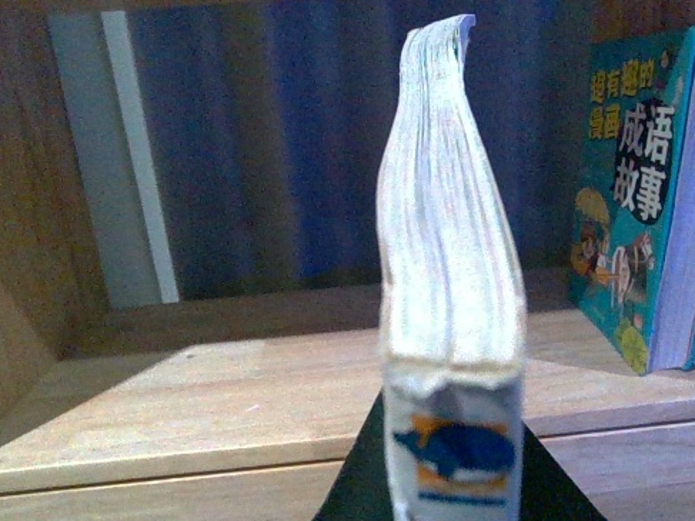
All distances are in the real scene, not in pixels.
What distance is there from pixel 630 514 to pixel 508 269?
427mm

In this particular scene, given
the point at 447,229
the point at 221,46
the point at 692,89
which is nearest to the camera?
the point at 447,229

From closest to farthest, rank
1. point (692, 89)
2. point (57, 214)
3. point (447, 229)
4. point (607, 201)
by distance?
point (447, 229)
point (692, 89)
point (607, 201)
point (57, 214)

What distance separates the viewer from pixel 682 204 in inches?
14.72

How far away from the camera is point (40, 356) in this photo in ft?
1.73

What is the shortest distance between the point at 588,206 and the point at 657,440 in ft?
0.71

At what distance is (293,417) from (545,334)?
0.24 meters

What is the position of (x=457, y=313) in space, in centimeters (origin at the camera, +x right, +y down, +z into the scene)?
(1.3, 0.6, 6.8)

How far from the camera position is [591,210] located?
1.657 ft

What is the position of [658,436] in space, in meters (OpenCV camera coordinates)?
(0.220, 0.124, 0.387)

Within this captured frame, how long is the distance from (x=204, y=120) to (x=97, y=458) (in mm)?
444

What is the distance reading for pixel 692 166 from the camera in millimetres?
366

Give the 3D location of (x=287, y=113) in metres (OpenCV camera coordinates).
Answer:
(-0.074, -0.183, 0.715)

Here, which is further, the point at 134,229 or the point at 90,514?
the point at 134,229

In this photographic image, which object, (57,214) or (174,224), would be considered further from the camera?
(174,224)

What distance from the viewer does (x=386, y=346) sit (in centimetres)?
6.8

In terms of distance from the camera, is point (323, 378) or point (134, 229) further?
point (134, 229)

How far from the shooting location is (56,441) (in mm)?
421

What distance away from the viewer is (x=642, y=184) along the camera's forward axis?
0.41 m

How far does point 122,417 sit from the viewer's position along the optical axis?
0.45 meters

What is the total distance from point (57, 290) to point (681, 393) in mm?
547

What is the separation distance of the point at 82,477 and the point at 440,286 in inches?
15.73

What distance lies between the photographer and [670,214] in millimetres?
376
